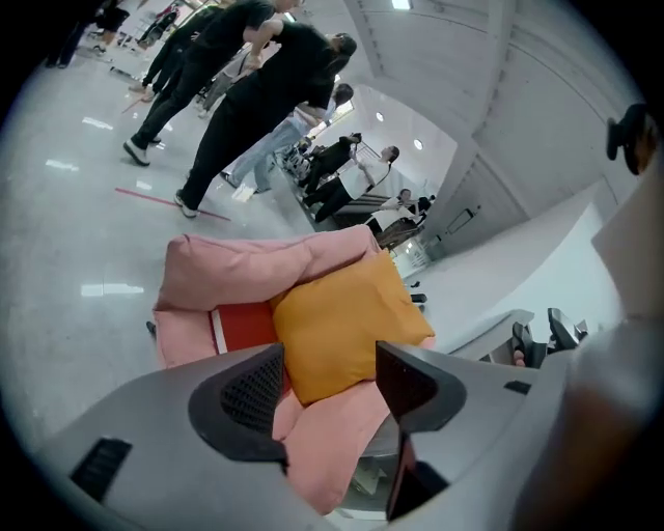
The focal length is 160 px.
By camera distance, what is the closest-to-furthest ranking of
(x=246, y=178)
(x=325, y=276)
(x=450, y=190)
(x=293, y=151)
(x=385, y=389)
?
(x=385, y=389) → (x=325, y=276) → (x=246, y=178) → (x=450, y=190) → (x=293, y=151)

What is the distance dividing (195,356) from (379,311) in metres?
0.492

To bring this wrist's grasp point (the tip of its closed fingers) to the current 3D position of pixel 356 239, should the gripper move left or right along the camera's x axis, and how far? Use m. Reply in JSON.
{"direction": "right", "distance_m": 0.092}

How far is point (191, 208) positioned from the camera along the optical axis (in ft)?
2.759

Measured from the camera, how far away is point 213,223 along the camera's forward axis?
40.27 inches

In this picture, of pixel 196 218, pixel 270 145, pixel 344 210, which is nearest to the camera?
pixel 196 218

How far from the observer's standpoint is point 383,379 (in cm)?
8.1

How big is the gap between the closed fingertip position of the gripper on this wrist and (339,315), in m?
0.363

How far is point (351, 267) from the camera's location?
0.539 metres

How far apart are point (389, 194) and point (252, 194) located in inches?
151.69

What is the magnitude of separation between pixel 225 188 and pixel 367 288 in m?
1.757

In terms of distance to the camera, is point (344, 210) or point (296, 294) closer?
point (296, 294)

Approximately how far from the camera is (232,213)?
129.4 centimetres

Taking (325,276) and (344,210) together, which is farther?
(344,210)

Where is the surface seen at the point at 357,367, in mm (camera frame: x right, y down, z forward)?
(75, 300, 415)

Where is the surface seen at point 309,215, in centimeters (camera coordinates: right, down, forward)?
(-33.8, -78.0, 231.1)

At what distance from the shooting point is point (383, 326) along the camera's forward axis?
1.487 feet

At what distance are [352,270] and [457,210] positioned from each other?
3.561 meters

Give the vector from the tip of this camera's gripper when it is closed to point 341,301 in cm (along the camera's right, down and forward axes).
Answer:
(2.2, 5.4, 36.5)

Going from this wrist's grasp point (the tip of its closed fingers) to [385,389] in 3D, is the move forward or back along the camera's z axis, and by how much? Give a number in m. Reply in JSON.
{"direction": "back", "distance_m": 0.031}

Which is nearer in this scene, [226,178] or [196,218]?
[196,218]

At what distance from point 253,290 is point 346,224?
4.033 metres

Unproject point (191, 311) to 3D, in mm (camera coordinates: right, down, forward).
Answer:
(-309, 100, 271)

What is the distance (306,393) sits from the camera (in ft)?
1.277

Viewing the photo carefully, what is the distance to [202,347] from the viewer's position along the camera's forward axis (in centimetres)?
26.4

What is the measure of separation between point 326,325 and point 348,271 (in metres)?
0.189

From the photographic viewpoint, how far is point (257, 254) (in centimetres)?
38.2
